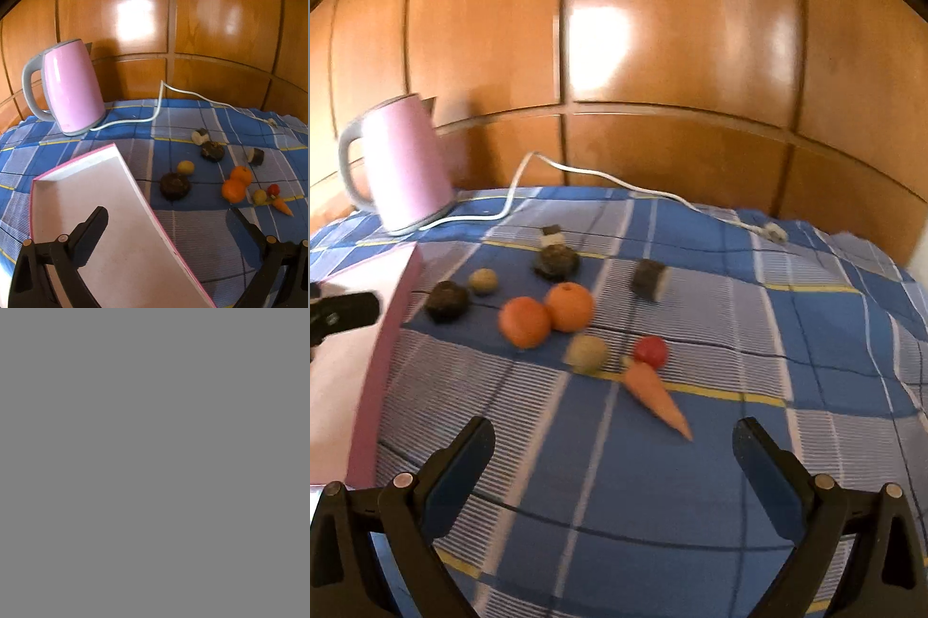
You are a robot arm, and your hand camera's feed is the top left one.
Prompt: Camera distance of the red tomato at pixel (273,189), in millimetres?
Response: 189 mm

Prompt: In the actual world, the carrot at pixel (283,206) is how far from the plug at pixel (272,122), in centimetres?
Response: 31.8 cm

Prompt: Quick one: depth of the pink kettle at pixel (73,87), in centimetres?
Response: 27.1 cm

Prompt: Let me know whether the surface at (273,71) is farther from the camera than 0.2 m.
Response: yes

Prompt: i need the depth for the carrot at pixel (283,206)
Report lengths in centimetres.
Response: 16.6 cm

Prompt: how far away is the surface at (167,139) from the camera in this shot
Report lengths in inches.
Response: 12.3 in

